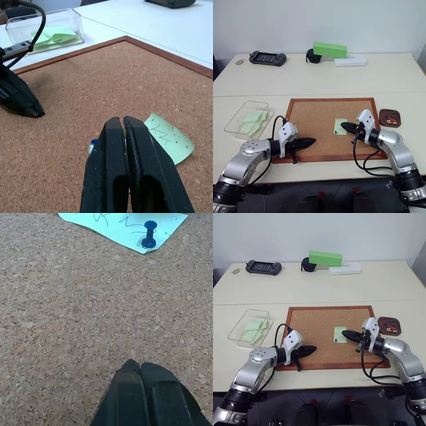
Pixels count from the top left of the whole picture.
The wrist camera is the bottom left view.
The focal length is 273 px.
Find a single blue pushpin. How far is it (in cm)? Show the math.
Location: (149, 236)
Endpoints: (148, 248), (150, 221)
Span in pixels = √((150 − 148)² + (248 − 221)²) = 27 px
True span ≈ 1.3 cm
Distance = focal length × true span ÷ span in pixels = 273 × 1.3 ÷ 27 = 13.1 cm
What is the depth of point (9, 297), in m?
0.122
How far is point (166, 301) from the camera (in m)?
0.127
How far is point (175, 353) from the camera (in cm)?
11.1
